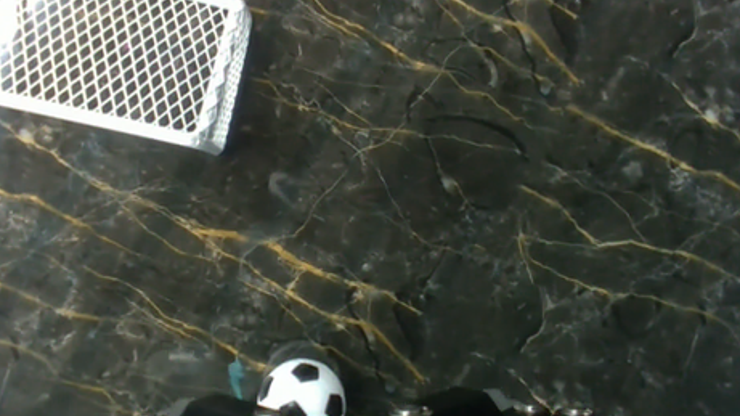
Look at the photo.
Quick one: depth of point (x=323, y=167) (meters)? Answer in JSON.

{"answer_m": 0.312}

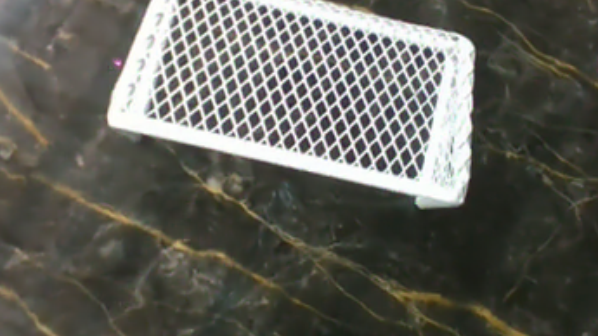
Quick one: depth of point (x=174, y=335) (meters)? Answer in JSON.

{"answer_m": 0.287}

